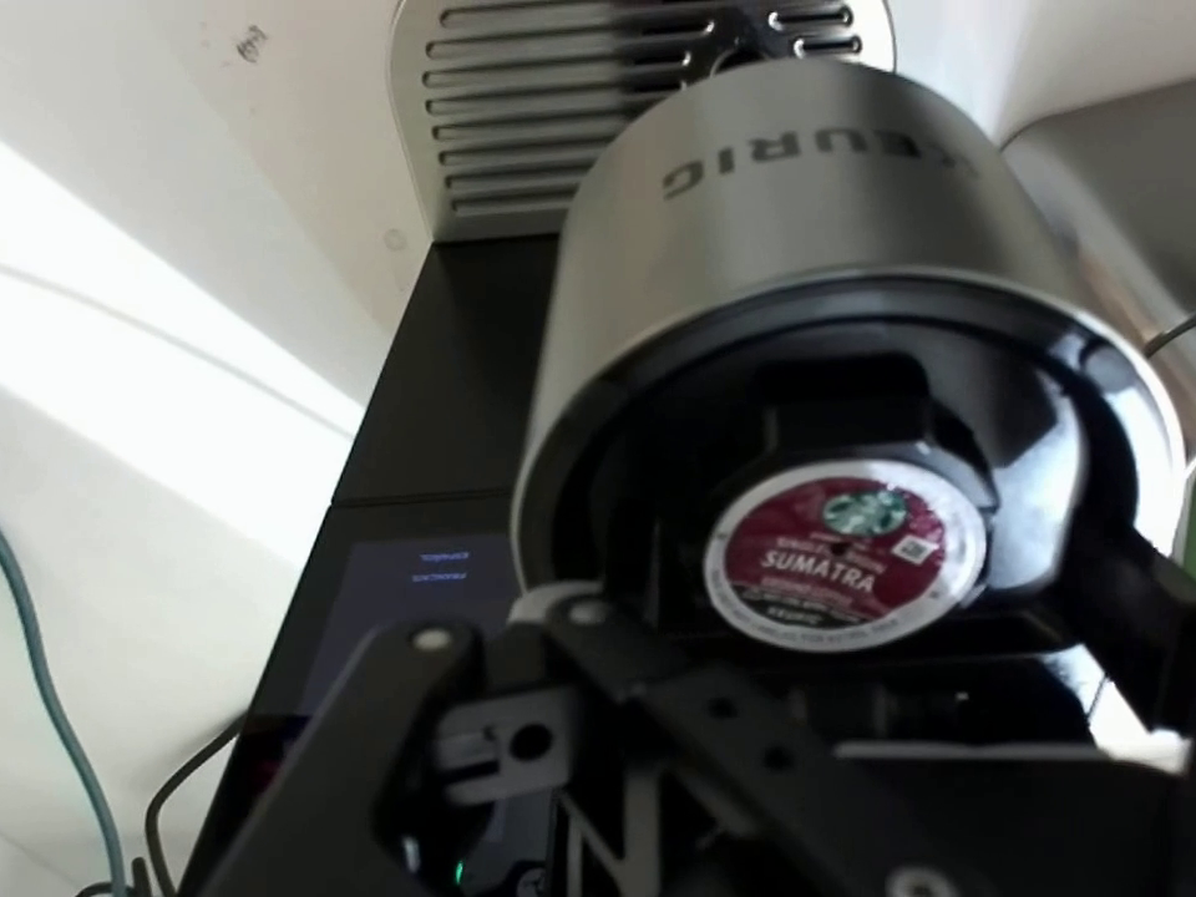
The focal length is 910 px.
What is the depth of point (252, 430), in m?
0.520
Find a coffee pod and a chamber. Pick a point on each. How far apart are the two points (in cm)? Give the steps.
Coffee pod: at (844, 553), depth ~ 16.8 cm
Chamber: at (846, 424), depth ~ 14.8 cm
Offset in the image plane ~ 2.3 cm
Depth offset = 16.8 - 14.8 = 2.0 cm
Total distance = sqrt(offset in the image plane**2 + depth offset**2) = sqrt(2.3**2 + 2.0**2) = 3.0 cm
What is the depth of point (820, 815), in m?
0.077
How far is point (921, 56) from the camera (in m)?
0.393
